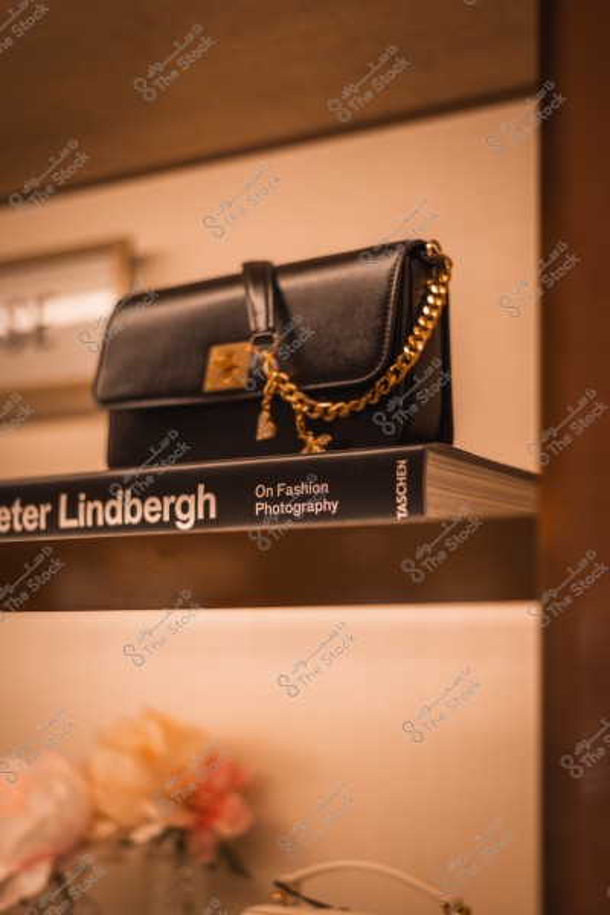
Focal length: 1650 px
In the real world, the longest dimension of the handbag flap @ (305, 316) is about 196 mm.
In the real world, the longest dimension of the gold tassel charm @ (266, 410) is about 44 mm.
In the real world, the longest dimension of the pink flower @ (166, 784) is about 117 mm.
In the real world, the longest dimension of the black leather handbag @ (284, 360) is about 220 mm.
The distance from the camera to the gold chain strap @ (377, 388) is 981 mm.
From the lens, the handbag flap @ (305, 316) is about 1025 mm away.
